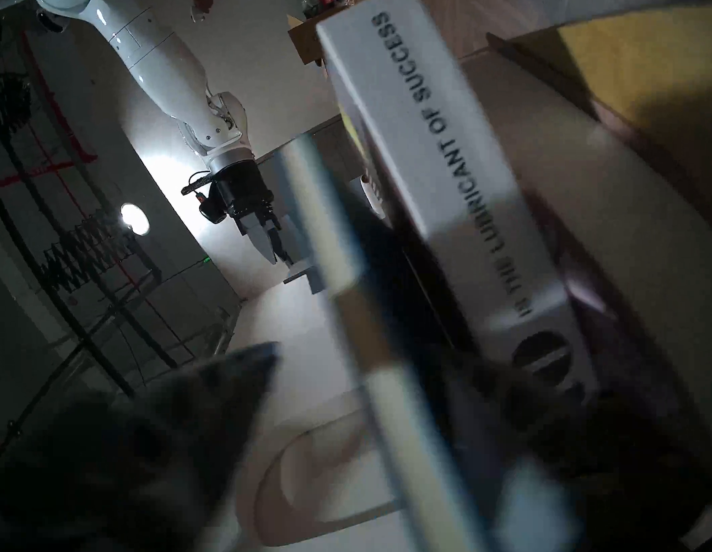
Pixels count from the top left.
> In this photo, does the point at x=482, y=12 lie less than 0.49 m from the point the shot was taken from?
nope
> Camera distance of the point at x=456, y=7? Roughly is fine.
1.3 m
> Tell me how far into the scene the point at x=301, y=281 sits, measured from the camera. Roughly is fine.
4.3 m
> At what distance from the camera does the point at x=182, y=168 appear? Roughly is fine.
3.8 m
